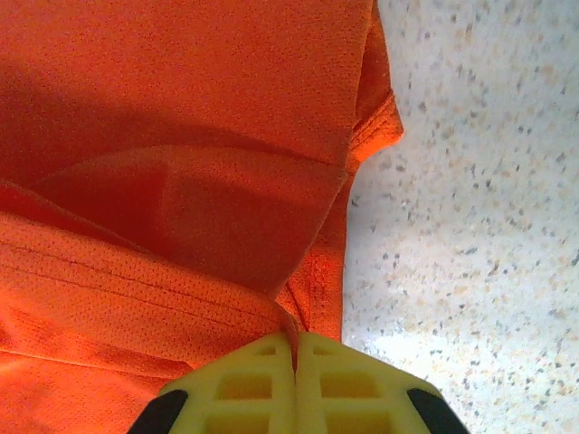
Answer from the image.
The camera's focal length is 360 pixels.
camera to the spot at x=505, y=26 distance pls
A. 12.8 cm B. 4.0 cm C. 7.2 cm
A. 12.8 cm

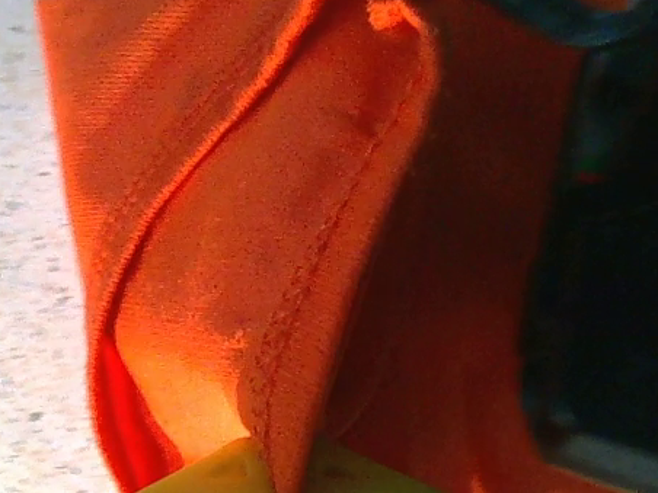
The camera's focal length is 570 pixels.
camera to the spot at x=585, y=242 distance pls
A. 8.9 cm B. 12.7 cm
A. 8.9 cm

